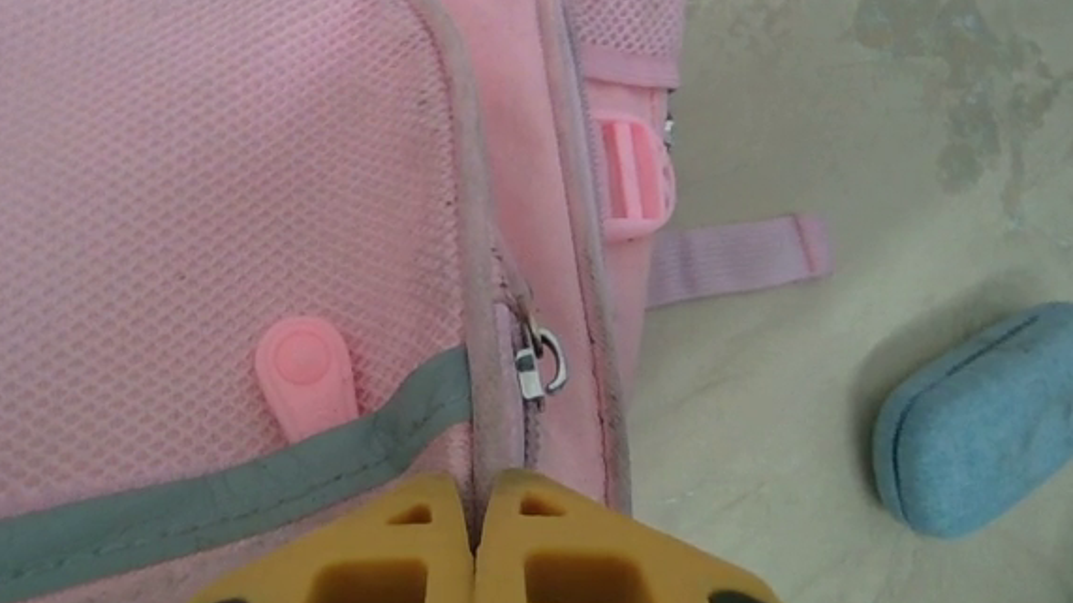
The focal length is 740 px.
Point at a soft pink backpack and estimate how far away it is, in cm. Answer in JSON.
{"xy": [168, 154], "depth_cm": 12.9}
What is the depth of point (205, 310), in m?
0.124
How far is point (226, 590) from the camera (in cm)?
6.6
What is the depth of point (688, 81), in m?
0.281
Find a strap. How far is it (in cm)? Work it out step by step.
Location: (716, 262)
Opposite edges: (731, 226), (742, 291)
Size in the image = √((742 - 731)² + (291 - 226)²) = 66 px
Physical size ≈ 2.5 cm
Depth = focal length · physical size / size in the image = 740 · 2.5 / 66 = 28.0 cm
